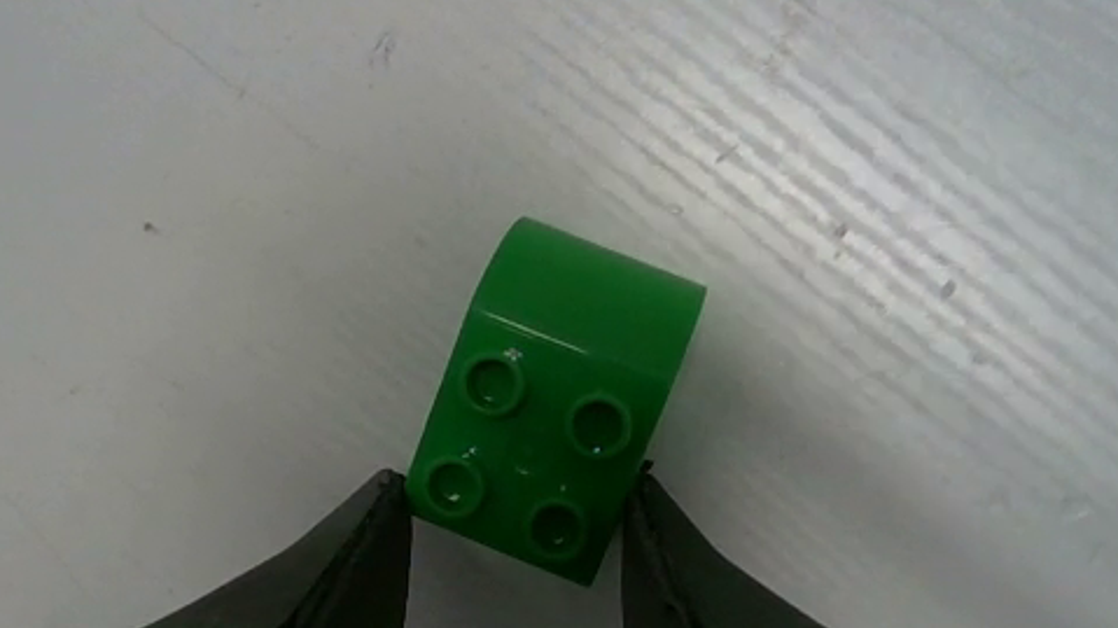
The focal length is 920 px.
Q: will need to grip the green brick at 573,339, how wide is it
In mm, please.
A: I'd say 30 mm.
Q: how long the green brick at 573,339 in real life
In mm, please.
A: About 47 mm, I think.
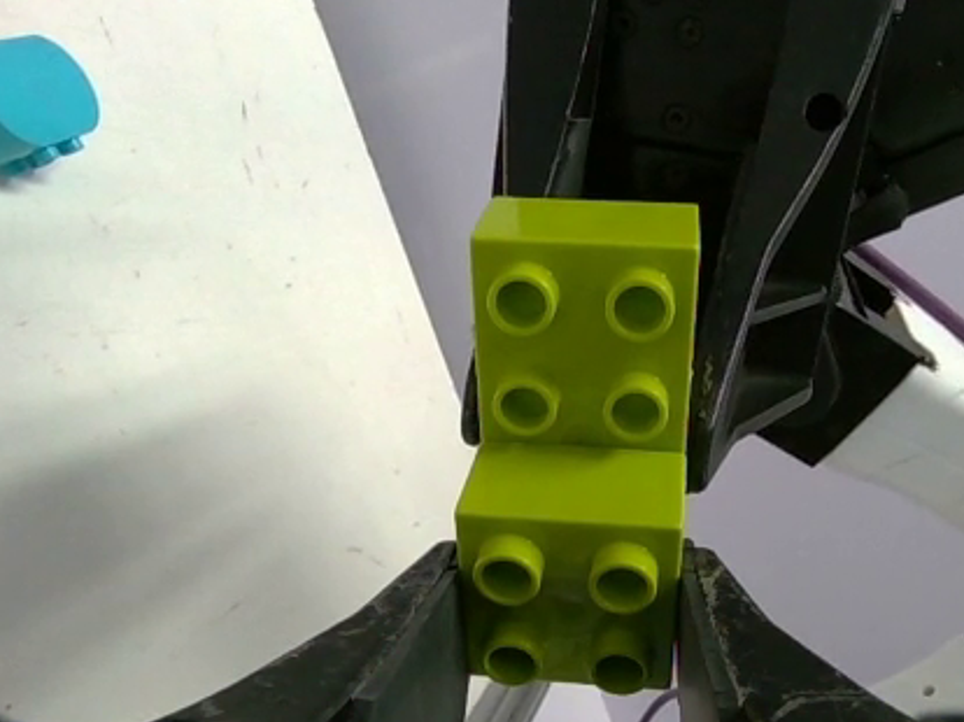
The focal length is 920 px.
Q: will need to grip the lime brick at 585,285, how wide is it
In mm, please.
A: I'd say 30 mm.
